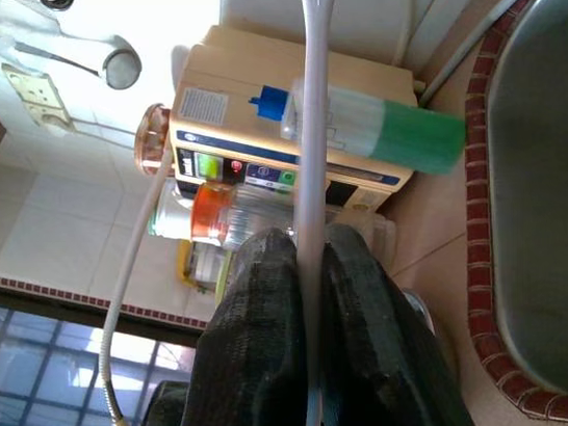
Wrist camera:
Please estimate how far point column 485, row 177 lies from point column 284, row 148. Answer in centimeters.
19.1 cm.
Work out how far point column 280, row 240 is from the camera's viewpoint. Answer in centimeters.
8.4 cm.
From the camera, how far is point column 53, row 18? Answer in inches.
22.4 in.
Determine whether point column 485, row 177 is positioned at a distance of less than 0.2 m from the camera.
Nope.
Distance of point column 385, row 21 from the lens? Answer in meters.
0.485 m.
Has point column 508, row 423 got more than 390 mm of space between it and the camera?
Nope.
